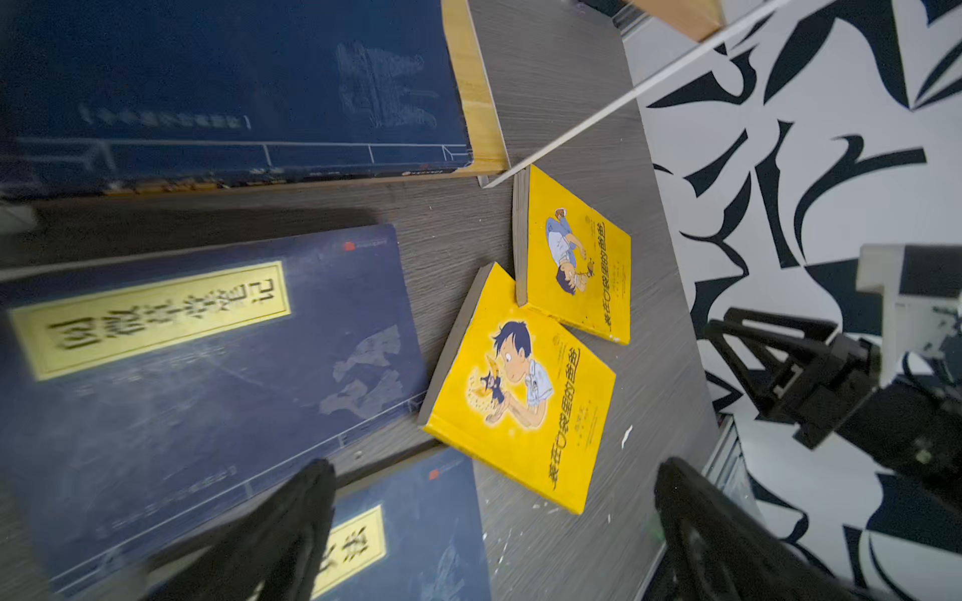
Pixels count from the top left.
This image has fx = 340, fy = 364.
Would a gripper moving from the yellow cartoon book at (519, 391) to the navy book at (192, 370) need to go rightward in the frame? No.
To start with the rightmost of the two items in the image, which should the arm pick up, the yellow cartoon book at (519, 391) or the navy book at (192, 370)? The yellow cartoon book.
